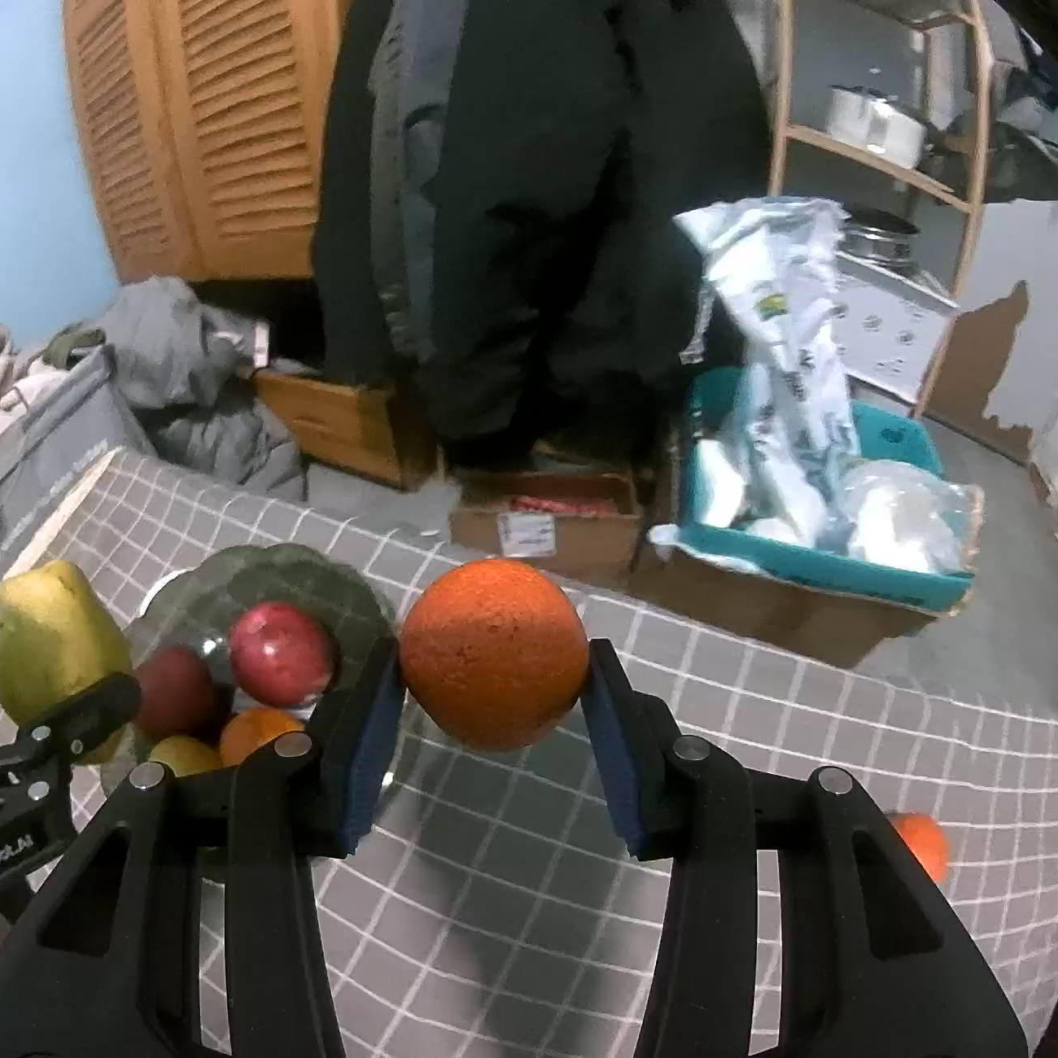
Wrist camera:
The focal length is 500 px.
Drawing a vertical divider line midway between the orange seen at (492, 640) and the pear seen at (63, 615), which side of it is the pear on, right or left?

left

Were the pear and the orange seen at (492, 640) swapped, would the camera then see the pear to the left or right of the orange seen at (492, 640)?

right

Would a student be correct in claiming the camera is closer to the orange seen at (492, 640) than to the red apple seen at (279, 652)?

yes

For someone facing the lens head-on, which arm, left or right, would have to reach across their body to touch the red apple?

left

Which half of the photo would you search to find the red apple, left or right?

left

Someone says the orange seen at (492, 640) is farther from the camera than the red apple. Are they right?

no

